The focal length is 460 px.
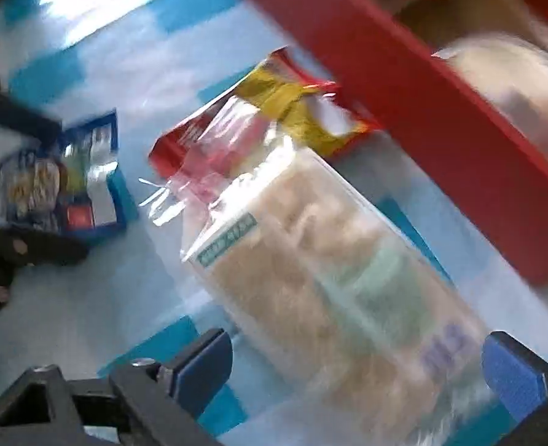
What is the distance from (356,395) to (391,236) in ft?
0.199

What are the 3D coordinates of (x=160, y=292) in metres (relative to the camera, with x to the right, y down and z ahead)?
(-0.054, 0.032, 0.211)

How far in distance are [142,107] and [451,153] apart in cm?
17.1

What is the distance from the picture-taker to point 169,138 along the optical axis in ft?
0.746

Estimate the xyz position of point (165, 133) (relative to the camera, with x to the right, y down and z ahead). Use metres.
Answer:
(-0.057, -0.045, 0.229)

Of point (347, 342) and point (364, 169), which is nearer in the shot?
point (347, 342)

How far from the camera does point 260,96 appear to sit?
8.80 inches

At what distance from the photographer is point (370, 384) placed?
0.515 ft

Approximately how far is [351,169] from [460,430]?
13.5 cm

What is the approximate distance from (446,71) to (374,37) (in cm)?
4.0

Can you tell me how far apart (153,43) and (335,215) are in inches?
7.19

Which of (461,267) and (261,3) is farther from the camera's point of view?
(261,3)

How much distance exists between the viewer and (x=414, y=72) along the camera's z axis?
0.176 meters

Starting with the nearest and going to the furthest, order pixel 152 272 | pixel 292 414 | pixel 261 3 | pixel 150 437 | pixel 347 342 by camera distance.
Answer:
pixel 150 437 → pixel 347 342 → pixel 292 414 → pixel 152 272 → pixel 261 3

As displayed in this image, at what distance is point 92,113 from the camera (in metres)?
0.255

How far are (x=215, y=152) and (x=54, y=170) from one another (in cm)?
9.2

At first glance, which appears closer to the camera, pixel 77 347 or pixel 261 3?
pixel 77 347

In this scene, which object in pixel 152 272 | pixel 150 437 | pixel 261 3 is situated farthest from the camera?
pixel 261 3

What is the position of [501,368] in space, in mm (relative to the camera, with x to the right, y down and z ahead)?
(55, 36, 98)

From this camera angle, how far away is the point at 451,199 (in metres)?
0.211

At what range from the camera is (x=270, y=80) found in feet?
0.737

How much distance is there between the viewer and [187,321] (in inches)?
8.08

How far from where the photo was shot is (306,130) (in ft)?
0.704
